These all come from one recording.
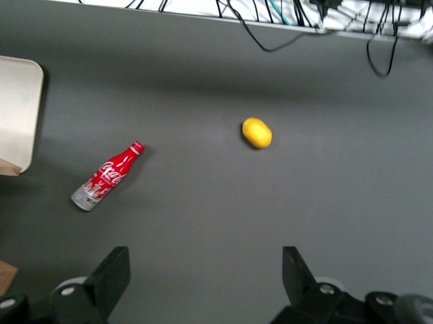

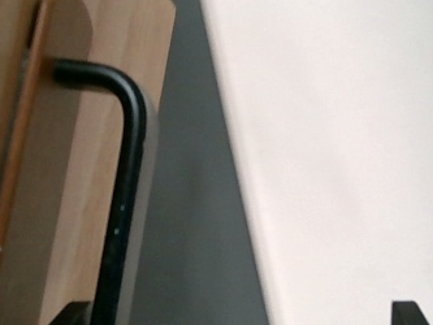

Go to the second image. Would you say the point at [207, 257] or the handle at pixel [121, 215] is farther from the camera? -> the point at [207, 257]
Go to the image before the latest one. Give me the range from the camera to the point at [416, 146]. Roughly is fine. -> about 0.72 m
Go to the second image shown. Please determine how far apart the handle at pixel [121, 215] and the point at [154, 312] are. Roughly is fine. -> about 0.29 m
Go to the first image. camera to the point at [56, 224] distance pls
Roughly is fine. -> about 0.60 m
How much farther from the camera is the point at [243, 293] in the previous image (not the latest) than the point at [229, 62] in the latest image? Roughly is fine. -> 0.22 m
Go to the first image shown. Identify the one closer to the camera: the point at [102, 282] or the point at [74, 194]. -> the point at [102, 282]
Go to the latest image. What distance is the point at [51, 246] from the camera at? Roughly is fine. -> about 0.19 m
